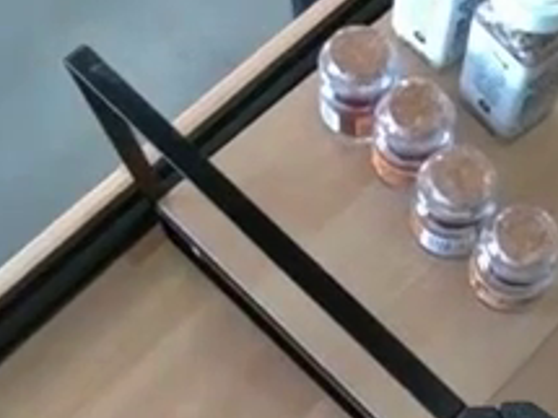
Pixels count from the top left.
farther from camera (the spot at <182, 84> vs the spot at <502, 175>)	spot at <182, 84>
the spot at <32, 346> depth estimate (cm)	48.8
line length the spot at <276, 27> to the spot at <556, 310> (cm)	126.8
direct distance the spot at <442, 37>–the spot at <182, 84> (cm)	116.1
lens-to-spot at <556, 310> distance (cm)	41.7
